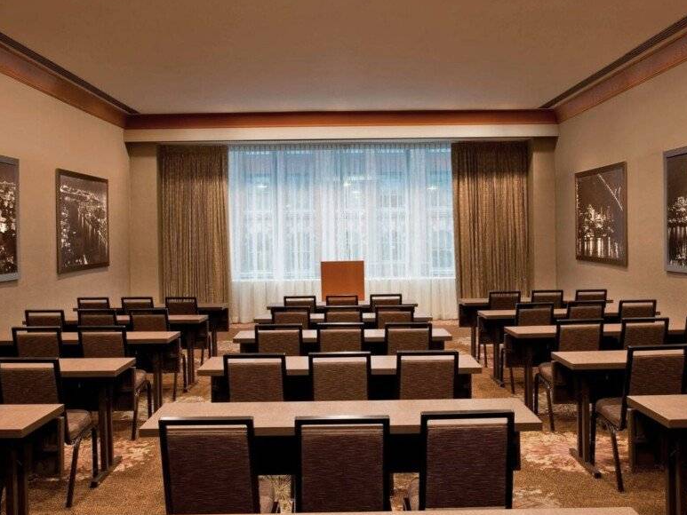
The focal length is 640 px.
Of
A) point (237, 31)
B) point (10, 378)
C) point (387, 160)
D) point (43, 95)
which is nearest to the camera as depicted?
point (10, 378)

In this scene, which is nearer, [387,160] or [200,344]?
[200,344]

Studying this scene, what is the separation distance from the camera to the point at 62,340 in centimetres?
478

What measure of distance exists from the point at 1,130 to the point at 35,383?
4010mm

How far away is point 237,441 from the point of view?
89.3 inches

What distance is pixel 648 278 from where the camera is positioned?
722 cm

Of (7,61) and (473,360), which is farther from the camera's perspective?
(7,61)

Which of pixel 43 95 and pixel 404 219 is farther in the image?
pixel 404 219

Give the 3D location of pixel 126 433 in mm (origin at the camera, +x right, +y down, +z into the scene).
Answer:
(-1719, 1399, 5039)

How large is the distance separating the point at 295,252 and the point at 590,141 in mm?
5019

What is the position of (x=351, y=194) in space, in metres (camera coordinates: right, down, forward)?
(0.14, -1.08, 11.00)

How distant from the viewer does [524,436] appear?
477 centimetres

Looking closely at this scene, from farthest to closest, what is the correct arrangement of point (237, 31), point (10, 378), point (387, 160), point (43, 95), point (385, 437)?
point (387, 160)
point (43, 95)
point (237, 31)
point (10, 378)
point (385, 437)

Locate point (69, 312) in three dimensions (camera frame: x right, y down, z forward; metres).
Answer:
(-3.40, 0.68, 7.90)

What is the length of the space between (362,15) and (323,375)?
348cm

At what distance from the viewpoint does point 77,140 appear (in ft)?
27.4

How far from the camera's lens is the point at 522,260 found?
10.7 meters

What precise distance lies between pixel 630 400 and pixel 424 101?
275 inches

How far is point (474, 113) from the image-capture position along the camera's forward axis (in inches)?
398

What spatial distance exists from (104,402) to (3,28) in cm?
386

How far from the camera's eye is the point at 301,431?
2.24 meters

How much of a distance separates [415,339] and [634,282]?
4.28 m

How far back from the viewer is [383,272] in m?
11.0
